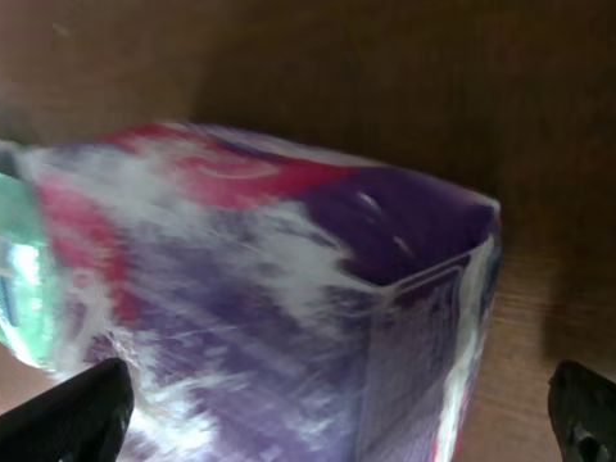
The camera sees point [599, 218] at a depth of 3.3 in.
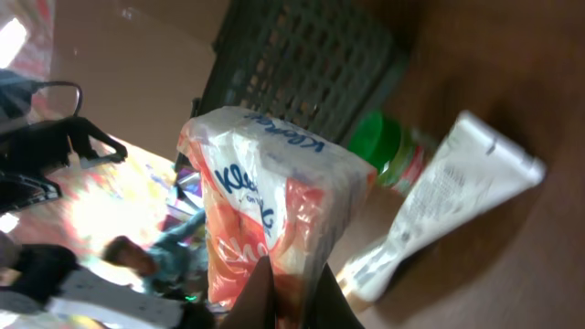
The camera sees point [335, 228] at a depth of 3.0 in.
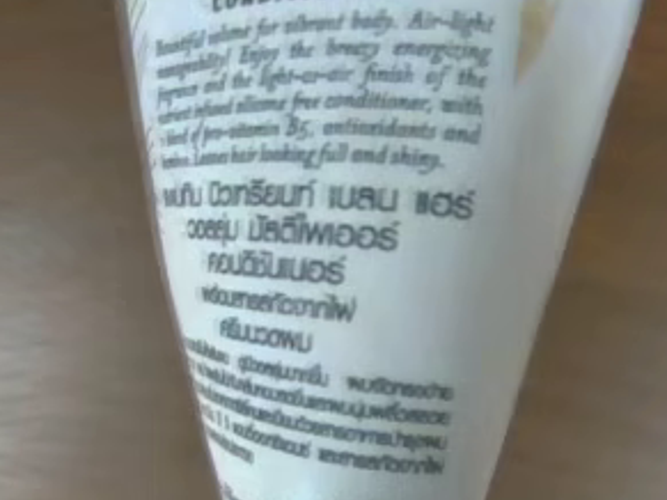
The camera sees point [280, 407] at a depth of 2.6 in.
